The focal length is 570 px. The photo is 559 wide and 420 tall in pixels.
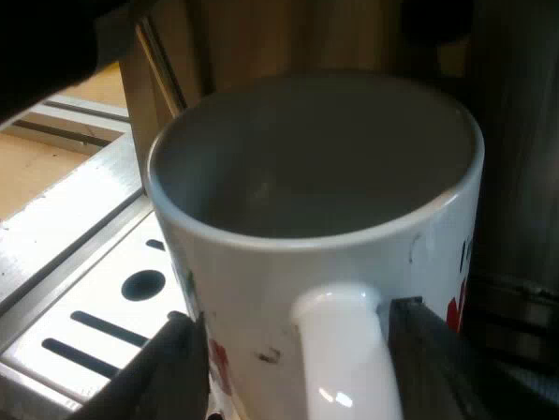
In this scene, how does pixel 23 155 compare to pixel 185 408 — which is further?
pixel 23 155

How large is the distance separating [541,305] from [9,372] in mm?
200

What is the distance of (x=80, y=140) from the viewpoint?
451 millimetres

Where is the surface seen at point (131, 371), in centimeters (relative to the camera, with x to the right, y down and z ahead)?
(-2.5, 2.7, 9.7)

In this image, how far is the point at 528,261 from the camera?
206mm

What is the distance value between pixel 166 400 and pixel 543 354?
15.8 centimetres

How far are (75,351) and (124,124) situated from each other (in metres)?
0.244

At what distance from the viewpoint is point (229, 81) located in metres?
0.231

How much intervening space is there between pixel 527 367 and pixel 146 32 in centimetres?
19.4

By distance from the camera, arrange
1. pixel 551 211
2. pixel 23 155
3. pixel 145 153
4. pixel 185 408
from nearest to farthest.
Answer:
1. pixel 185 408
2. pixel 551 211
3. pixel 145 153
4. pixel 23 155

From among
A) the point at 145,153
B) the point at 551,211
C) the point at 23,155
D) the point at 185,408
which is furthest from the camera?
the point at 23,155

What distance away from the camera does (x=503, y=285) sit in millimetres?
218

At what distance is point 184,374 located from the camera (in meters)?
0.112

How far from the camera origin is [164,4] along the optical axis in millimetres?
227

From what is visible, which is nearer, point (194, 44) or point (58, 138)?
point (194, 44)

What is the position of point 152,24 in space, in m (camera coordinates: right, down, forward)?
(-0.051, -0.075, 0.235)

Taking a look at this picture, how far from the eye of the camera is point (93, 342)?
22.8cm

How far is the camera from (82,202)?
310 millimetres

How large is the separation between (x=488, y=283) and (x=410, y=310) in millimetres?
130

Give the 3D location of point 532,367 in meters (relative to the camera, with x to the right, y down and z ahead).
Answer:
(0.091, 0.056, 0.205)

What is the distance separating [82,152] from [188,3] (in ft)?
0.868

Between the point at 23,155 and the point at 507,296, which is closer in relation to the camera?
the point at 507,296

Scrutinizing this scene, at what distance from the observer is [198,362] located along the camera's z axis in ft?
0.389
